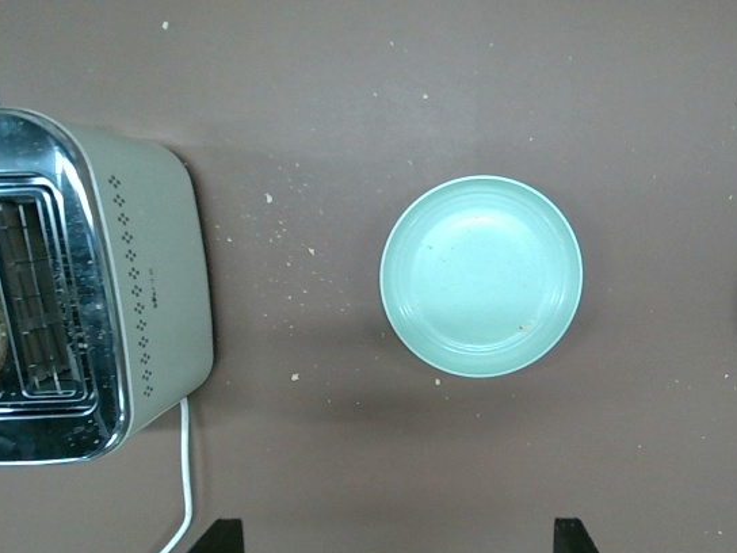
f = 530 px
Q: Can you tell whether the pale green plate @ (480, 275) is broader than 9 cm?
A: Yes
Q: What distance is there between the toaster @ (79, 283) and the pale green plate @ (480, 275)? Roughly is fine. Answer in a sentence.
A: The actual distance between the toaster @ (79, 283) and the pale green plate @ (480, 275) is close to 34 cm.
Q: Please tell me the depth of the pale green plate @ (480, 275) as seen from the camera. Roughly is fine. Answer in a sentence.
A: In camera coordinates, the pale green plate @ (480, 275) has a depth of 53 cm.
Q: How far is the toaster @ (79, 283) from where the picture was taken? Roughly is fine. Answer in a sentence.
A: Relative to the camera, the toaster @ (79, 283) sits at a depth of 35 cm.
